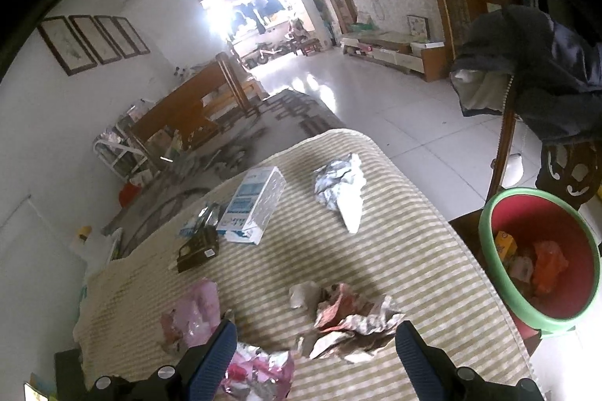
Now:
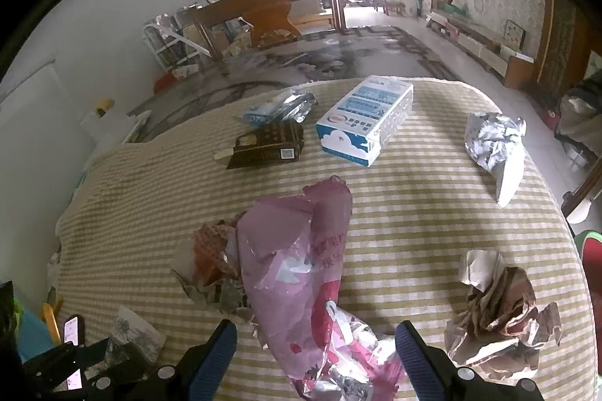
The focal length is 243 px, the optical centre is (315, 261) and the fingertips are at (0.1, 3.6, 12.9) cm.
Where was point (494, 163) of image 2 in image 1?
[334, 205]
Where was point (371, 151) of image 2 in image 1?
[252, 236]
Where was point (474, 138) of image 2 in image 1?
[315, 194]
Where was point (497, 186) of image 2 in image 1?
[345, 220]
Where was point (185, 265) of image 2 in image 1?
[160, 337]
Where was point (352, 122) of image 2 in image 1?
[234, 221]
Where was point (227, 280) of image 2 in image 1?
[180, 339]
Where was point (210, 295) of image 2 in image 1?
[176, 349]
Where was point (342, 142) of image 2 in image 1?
[233, 236]
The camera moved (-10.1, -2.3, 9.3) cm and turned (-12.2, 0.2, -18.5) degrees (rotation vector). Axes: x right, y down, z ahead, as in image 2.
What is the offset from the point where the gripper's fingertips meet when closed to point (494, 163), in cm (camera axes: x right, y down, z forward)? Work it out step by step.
Match in image 1: (334, 205)
Lens distortion: too large to triangulate
Depth by eye ≈ 14.9 cm
Right of the camera ≈ 14.8 cm
Down from the camera ≈ -8.1 cm
From the fingertips = (right, down, depth) - fingertips = (14.8, -8.1, 14.9) - (0.1, 3.6, 12.9) = (14.7, -11.7, 2.0) cm
Between the fingers? no
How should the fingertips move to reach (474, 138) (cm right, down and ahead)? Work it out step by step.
Match in image 1: (315, 194)
Lens distortion: too large to triangulate
Depth by eye ≈ 15.2 cm
Right of the camera ≈ 13.4 cm
Down from the camera ≈ -10.3 cm
From the fingertips = (right, down, depth) - fingertips = (13.4, -10.3, 15.2) - (0.1, 3.6, 12.9) = (13.3, -13.9, 2.3) cm
Between the fingers? no
